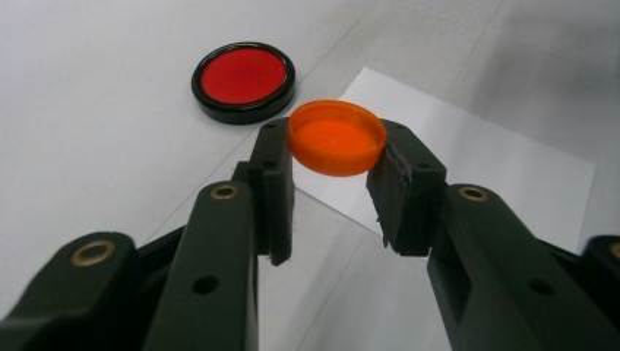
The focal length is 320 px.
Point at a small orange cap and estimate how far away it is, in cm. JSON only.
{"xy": [337, 135], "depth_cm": 8.4}
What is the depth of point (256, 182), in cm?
7.4
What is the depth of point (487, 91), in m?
0.22
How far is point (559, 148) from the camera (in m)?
0.19
